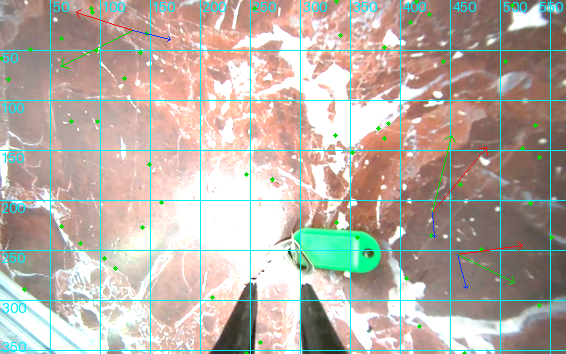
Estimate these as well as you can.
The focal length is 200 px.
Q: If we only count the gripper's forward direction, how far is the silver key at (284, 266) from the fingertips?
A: Projected onto the approach axis, the distance from the fingertips to the silver key at (284, 266) comes to 2.4 centimetres.
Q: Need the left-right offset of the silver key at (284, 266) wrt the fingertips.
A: Compared with the fingertips, the silver key at (284, 266) sits off to the side by 0.7 centimetres to the right.
